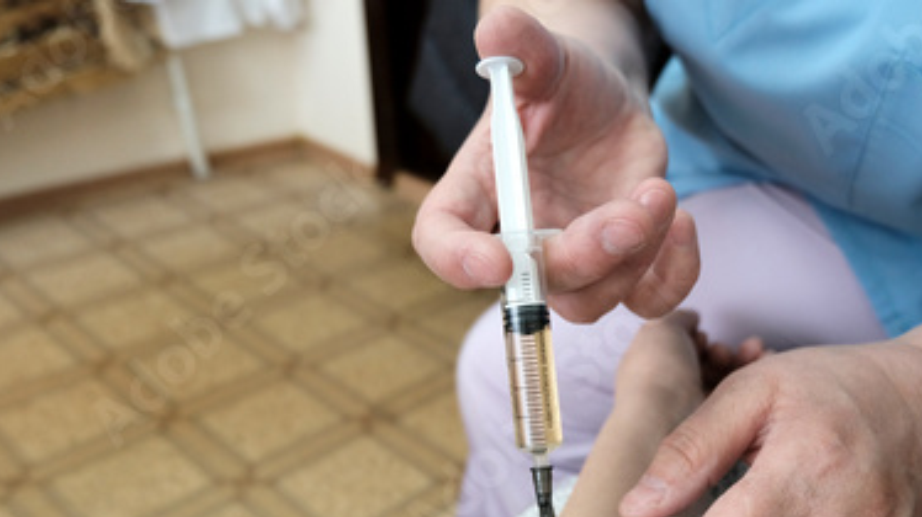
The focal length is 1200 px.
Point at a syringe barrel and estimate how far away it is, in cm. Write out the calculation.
Position in the image: (531, 350)
Edges: (521, 235), (538, 454)
Size in the image = √((538 - 521)² + (454 - 235)²) = 220 px
Actual size ≈ 7.1 cm
Depth = focal length · actual size / size in the image = 1200 · 7.1 / 220 = 38.7 cm
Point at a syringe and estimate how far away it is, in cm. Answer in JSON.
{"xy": [523, 289], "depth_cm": 38.1}
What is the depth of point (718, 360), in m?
0.557
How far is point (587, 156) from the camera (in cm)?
47.0
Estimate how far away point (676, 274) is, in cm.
41.2
